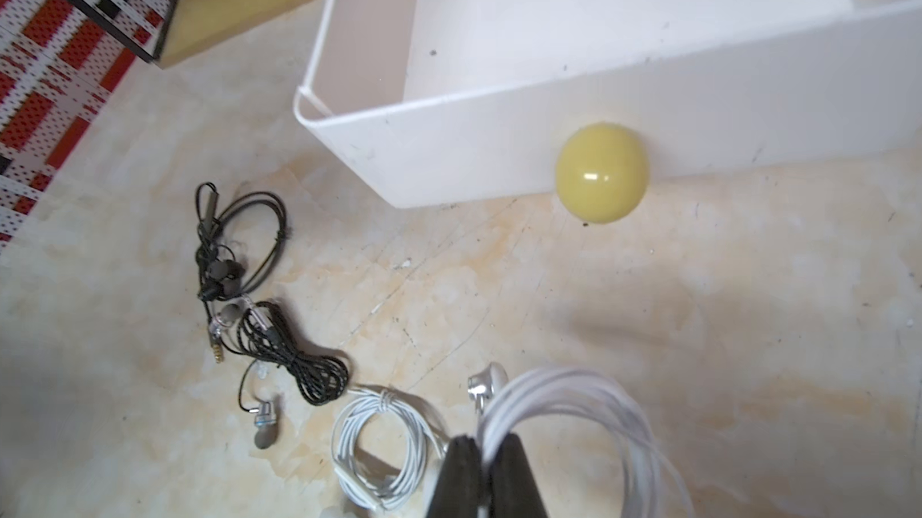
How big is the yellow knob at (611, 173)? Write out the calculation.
Physical size: about 2.7 cm
Edge pixels: (555, 173), (648, 173)
Apparent size = 648 - 555 = 93 px
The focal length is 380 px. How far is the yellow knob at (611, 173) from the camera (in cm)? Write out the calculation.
Depth = focal length * physical size / apparent size = 380 * 2.7 / 93 = 11.0 cm
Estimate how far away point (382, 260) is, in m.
0.262
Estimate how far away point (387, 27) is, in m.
0.186
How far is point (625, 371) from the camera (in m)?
0.192
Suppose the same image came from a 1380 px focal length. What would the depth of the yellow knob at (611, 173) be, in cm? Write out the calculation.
Depth = focal length * physical size / apparent size = 1380 * 2.7 / 93 = 40.1 cm
